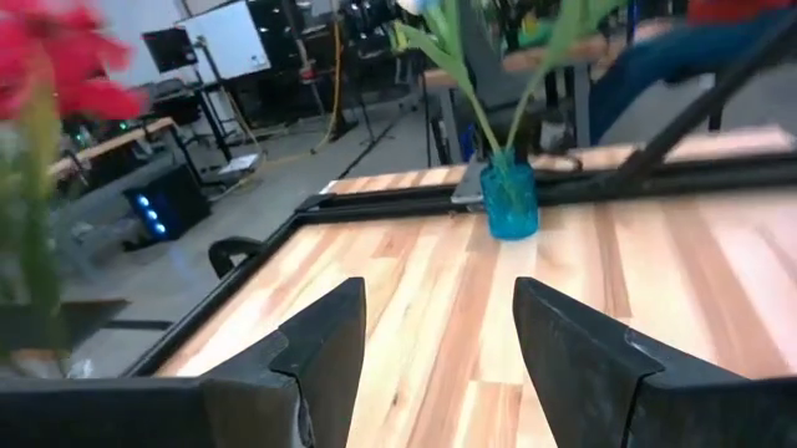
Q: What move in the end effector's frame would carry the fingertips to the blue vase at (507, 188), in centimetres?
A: Measured from the fingertips in gripper coordinates, the blue vase at (507, 188) lies 11.5 cm to the right, 6.6 cm down and 37.9 cm forward.
